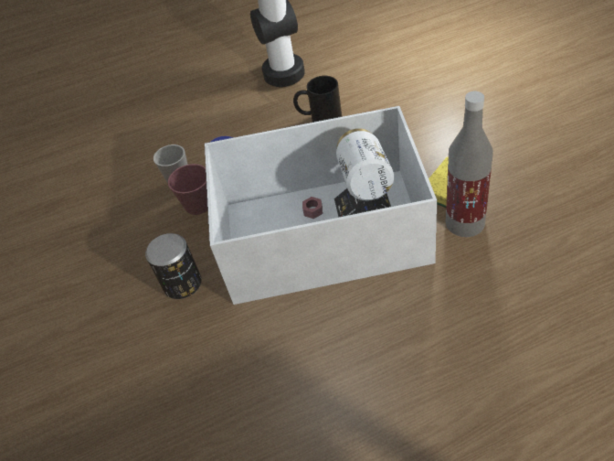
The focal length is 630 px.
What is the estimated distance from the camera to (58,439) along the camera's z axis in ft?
3.403

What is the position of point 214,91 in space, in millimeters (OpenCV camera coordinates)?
(-234, -350, 1609)

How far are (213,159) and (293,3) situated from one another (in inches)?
32.32

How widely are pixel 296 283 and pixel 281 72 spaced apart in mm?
644

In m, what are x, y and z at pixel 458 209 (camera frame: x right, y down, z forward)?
(0.277, -0.038, 1.143)

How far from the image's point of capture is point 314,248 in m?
1.080

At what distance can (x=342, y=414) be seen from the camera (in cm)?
99.3

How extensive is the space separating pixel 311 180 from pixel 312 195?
3.1 centimetres

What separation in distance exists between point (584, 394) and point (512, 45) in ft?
3.142

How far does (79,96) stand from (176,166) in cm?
52.9

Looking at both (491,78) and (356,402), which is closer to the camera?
(356,402)

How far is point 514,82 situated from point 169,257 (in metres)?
0.910

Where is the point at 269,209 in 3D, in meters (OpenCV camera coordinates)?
(-0.078, -0.042, 1.306)

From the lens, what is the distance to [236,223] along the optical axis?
4.243 ft

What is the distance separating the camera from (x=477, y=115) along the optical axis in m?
1.002

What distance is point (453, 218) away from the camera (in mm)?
1168

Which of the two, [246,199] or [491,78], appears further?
[491,78]

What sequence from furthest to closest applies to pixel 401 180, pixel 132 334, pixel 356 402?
pixel 401 180
pixel 132 334
pixel 356 402

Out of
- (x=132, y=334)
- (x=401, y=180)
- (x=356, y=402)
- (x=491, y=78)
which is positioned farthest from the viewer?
(x=491, y=78)

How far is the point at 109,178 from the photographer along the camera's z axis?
144.2 centimetres

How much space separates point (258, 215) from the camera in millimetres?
1300

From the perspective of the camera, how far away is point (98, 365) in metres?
1.119
